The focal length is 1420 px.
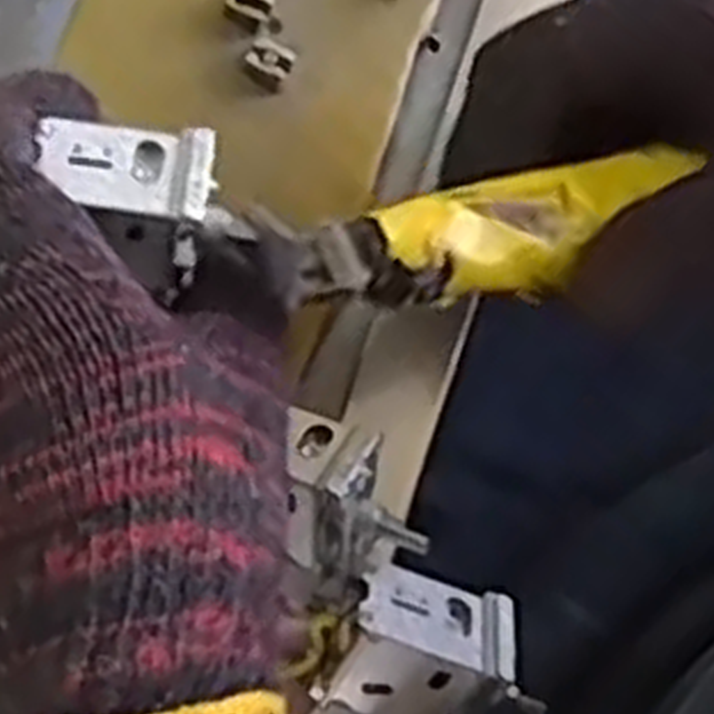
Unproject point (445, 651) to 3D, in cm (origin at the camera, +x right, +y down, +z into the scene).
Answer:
(2.0, 6.9, 34.3)

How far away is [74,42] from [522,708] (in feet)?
0.709

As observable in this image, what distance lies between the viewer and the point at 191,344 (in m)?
0.299

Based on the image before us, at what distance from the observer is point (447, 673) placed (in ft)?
1.134

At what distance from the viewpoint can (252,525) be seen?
11.28 inches

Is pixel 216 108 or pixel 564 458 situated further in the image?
pixel 564 458

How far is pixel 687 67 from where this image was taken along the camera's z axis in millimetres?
317

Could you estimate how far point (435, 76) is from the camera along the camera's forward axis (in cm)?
41.5

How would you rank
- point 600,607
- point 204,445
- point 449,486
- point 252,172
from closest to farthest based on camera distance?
point 204,445
point 252,172
point 600,607
point 449,486

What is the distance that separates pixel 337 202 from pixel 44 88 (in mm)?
108

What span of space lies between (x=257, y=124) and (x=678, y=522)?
18.0cm

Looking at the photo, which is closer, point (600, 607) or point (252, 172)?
point (252, 172)

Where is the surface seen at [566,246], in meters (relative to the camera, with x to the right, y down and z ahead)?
(0.047, -0.025, 0.325)

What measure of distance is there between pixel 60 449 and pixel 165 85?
15.4 centimetres

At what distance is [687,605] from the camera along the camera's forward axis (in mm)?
447

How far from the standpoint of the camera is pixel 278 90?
399 millimetres

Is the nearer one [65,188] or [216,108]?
[65,188]

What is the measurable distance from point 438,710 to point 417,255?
114mm

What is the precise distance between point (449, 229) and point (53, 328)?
0.302 ft

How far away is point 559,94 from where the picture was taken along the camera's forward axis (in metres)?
0.330

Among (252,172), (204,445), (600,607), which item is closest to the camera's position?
(204,445)

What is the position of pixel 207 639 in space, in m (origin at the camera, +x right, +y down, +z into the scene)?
(-0.029, 0.053, 0.272)

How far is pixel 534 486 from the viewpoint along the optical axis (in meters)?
0.485
